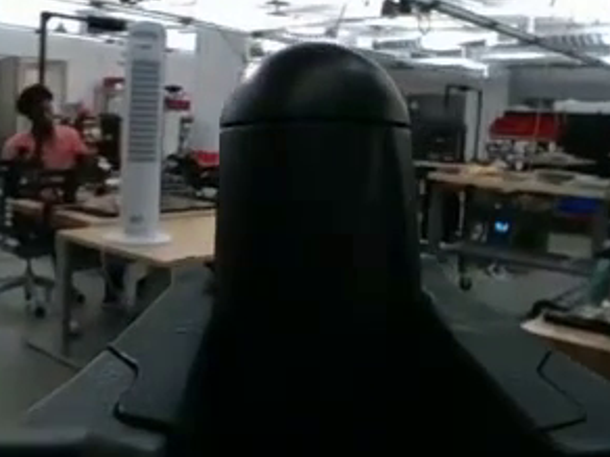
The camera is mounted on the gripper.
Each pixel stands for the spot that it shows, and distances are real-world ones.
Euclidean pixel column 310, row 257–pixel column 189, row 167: 3.7 m
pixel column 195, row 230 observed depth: 3.0 m
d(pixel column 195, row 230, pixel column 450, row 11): 3.2 m
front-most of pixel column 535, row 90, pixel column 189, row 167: pixel column 189, row 167
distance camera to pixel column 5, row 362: 3.1 m
